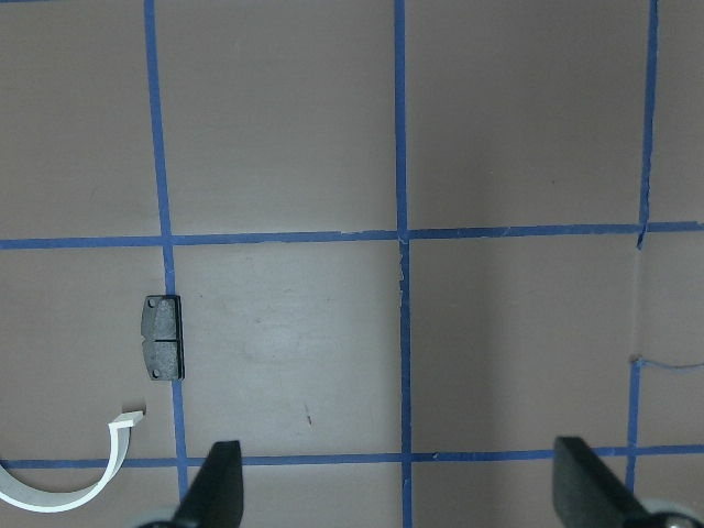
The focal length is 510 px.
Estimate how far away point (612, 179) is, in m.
0.510
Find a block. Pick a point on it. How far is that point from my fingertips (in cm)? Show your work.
Where the fingertips would meet: at (394, 449), depth: about 16.0 cm
Block: at (162, 338), depth: about 52.3 cm
Ahead = object depth - fingertip depth = 52.3 - 16.0 = 36.3 cm
Right of the fingertips: about -21.0 cm
Down from the fingertips: about 1.6 cm
Total distance = sqrt(ahead^2 + right^2 + down^2) = sqrt(36.3^2 + (-21.0)^2 + 1.6^2) = 42.0 cm
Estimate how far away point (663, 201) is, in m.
0.513
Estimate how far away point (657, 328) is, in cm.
52.9
